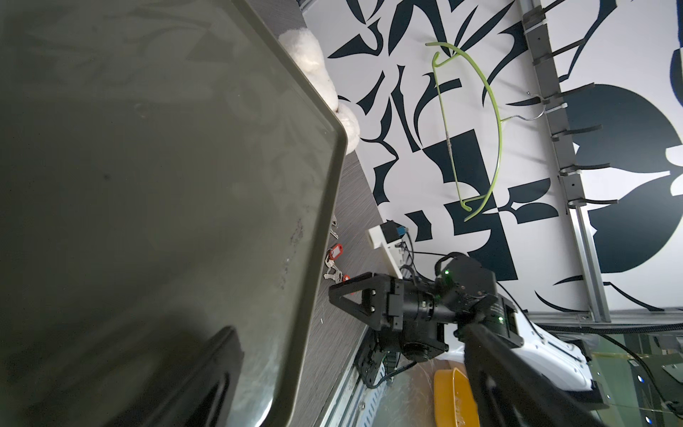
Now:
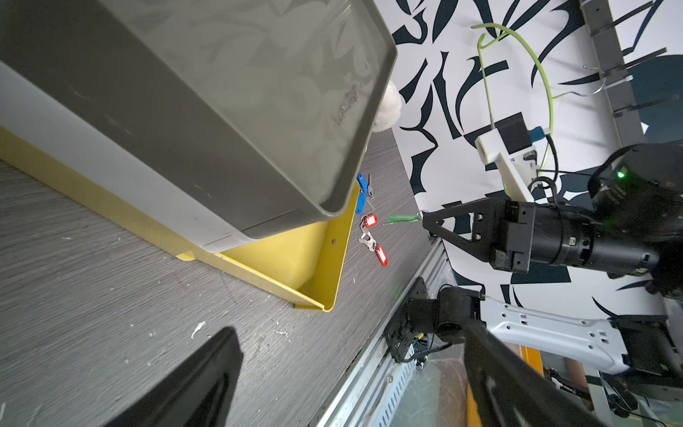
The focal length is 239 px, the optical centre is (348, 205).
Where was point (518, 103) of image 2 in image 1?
[471, 120]
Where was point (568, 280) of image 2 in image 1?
[515, 278]
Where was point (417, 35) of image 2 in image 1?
[373, 46]
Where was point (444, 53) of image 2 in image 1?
[400, 67]
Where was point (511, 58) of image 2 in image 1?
[463, 76]
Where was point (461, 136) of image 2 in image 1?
[420, 149]
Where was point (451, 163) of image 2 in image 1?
[411, 176]
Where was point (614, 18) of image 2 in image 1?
[552, 49]
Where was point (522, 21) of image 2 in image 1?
[473, 41]
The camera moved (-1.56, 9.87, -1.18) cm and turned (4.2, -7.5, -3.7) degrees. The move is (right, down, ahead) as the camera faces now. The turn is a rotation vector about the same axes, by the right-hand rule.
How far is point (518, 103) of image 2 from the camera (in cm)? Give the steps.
Match in image 1: (471, 120)
Lens distortion: small
Corrected for the turn = (471, 120) rotated by (-4.2, 7.5, 3.7) degrees = (515, 143)
Disparity in y = 143 − 103 = 40 px
Pixels from centre = 143 − 205 = -62 px
Depth = (focal length × move down − pixels from centre × move ahead) / disparity = (239 × 9.87 − (-62) × (-1.18)) / 40 = (2358.93 − 73.16) / 40 = 2285.77 / 40 = 57.1 cm
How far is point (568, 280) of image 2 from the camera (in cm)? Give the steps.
Match in image 1: (515, 278)
Lens distortion: small
Corrected for the turn = (515, 278) rotated by (-4.2, 7.5, 3.7) degrees = (566, 320)
Disparity in y = 320 − 280 = 40 px
Pixels from centre = 320 − 205 = 115 px
Depth = (focal length × move down − pixels from centre × move ahead) / disparity = (239 × 9.87 − 115 × (-1.18)) / 40 = (2358.93 − (-135.7)) / 40 = 2494.63 / 40 = 62.4 cm
